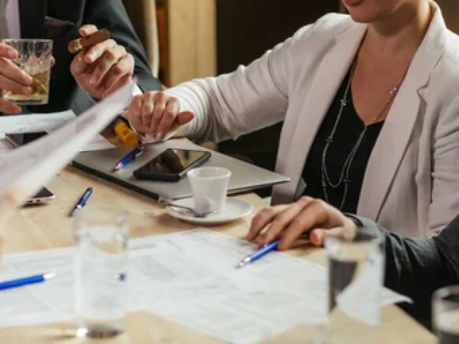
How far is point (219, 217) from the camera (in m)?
2.467
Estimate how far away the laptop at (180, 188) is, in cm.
268.1
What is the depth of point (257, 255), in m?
2.315
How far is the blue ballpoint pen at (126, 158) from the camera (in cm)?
273.2
